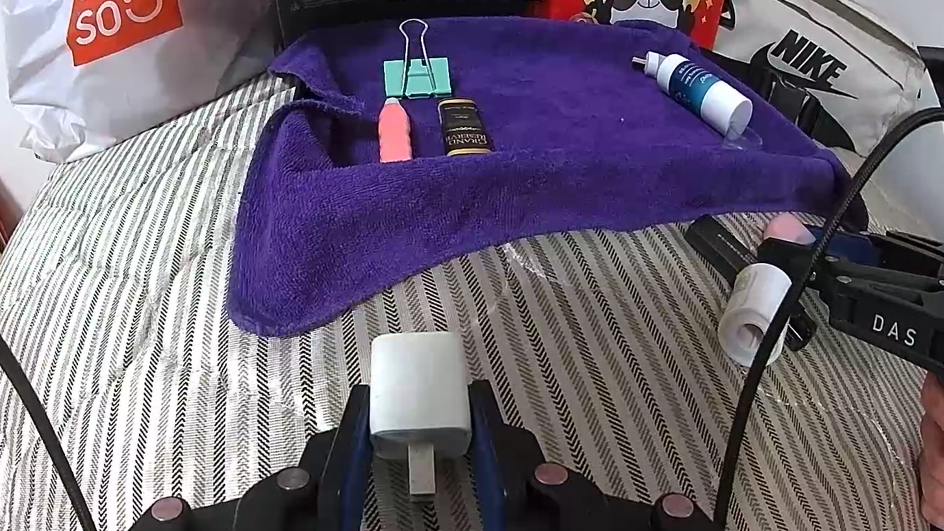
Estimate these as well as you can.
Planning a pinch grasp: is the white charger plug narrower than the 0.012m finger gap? no
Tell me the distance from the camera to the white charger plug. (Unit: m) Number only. 0.104
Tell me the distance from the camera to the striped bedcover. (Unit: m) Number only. 0.137
